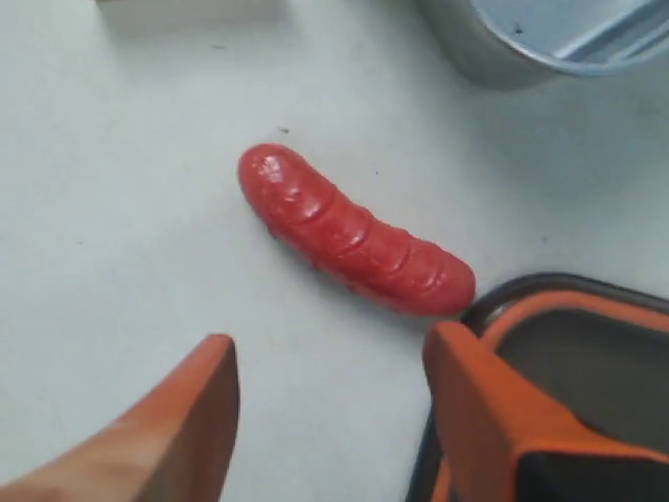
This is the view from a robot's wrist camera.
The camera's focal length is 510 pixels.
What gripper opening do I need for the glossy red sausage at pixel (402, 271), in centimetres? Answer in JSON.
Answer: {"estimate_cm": 2.6}
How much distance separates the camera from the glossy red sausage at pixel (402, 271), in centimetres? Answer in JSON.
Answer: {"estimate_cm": 17.8}
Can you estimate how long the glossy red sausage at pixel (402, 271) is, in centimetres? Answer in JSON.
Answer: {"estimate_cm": 9.5}
